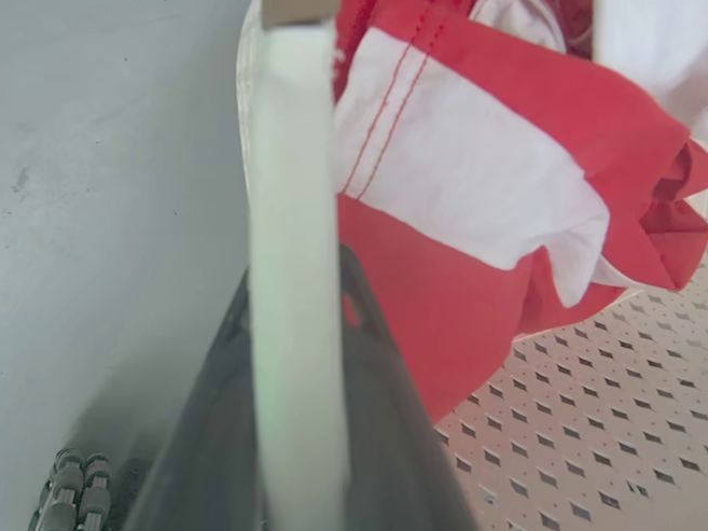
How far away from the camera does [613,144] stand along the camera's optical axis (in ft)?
0.514

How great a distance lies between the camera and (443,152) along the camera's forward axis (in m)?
0.160

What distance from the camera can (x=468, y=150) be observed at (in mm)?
159

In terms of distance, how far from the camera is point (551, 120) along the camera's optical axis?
15.5cm

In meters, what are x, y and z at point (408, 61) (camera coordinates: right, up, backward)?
(0.016, 0.059, -0.150)

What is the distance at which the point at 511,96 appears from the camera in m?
0.154

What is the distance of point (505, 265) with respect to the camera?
176 millimetres

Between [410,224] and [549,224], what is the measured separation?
0.141 ft

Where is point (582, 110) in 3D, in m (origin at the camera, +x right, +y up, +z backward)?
(0.066, 0.045, -0.154)

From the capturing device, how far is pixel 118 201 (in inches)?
15.20

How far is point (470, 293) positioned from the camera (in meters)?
0.179

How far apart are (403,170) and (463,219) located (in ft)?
0.082

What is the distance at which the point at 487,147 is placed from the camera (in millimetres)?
159

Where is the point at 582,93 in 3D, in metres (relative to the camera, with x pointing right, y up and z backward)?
(0.066, 0.050, -0.153)

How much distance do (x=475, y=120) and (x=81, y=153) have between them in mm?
328
